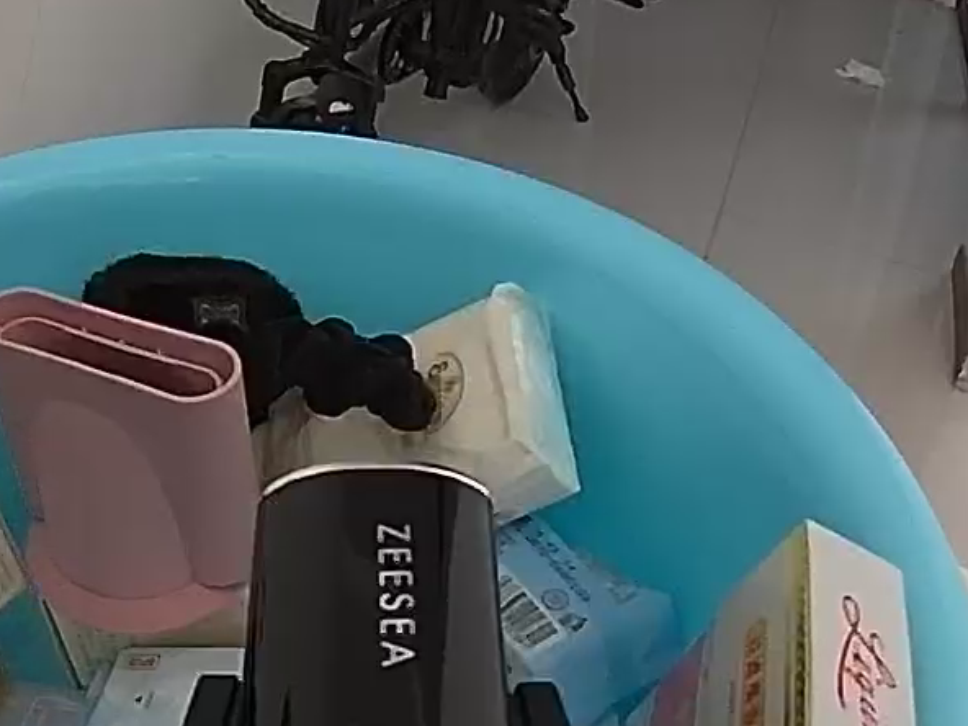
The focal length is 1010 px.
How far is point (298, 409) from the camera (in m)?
0.232
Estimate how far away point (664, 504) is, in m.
0.217
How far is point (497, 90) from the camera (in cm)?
187.1
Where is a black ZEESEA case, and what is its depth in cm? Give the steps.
Location: (380, 646)
Opposite edges: (247, 659), (504, 663)
Span in pixels = √((504 - 247)² + (663 - 659)²) = 257 px
Real span ≈ 2.9 cm
Distance from the camera = focal length · real span / span in pixels = 1010 · 2.9 / 257 = 11.4 cm
